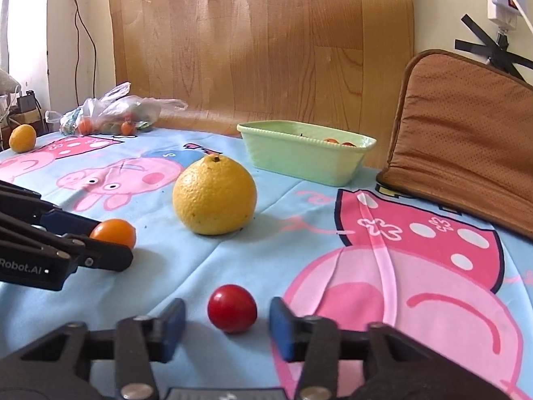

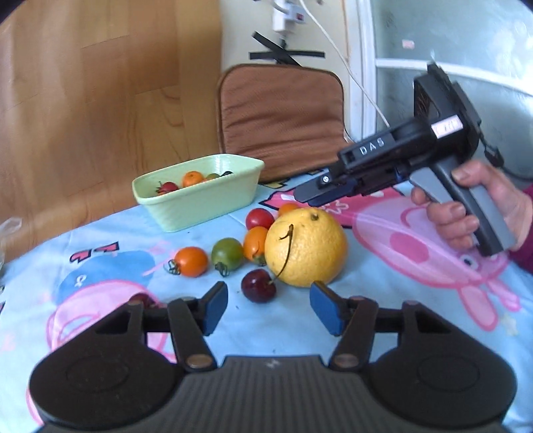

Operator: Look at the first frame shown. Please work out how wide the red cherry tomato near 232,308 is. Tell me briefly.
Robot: Something like 2.6 centimeters.
